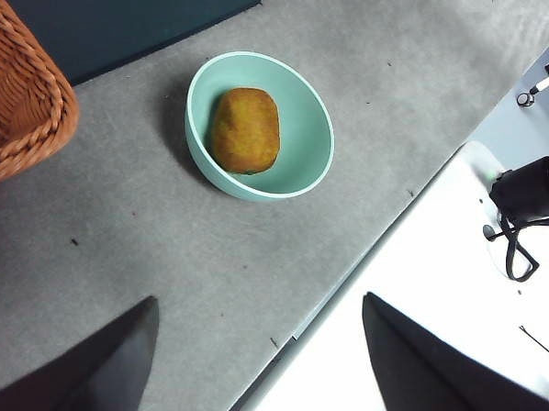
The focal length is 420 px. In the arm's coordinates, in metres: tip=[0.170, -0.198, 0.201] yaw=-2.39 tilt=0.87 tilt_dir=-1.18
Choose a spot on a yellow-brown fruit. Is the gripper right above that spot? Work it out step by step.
Yellow-brown fruit: pixel (246, 130)
Spot straight below the gripper: (157, 360)
Error right in the image ≈ 0.041 m
Error up in the image ≈ 0.159 m
Image right, in the arm's axes = (cos(yaw), sin(yaw)) = (cos(-2.39), sin(-2.39)) = (-0.731, -0.683)
Image up, in the arm's axes = (-sin(yaw), cos(yaw)) = (0.683, -0.731)
Move = error right · image right + error up · image up = 0.041 · (-0.731, -0.683) + 0.159 · (0.683, -0.731) = (0.079, -0.144) m
Goal = tip + move = (0.170, -0.198) + (0.079, -0.144) = (0.249, -0.342) m
Length of the move = √(0.079² + (-0.144)²) = 0.164 m
Lined up (within 0.02 m)? 0.164 ≥ 0.02, so no
